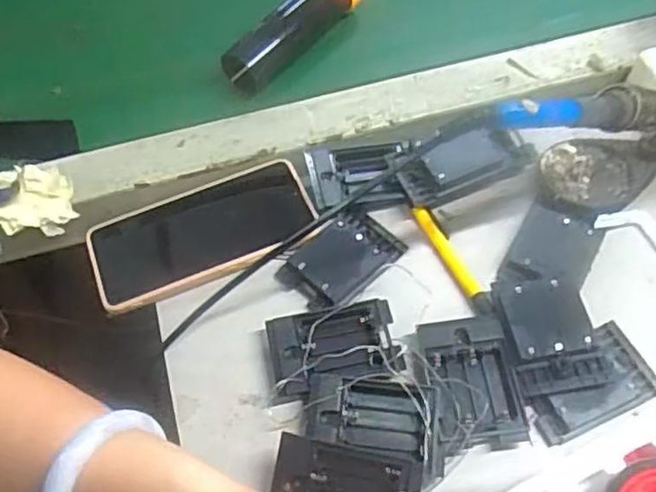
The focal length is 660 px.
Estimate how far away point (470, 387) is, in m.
0.40
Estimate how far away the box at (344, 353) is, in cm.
43.3
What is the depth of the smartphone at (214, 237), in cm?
48.2
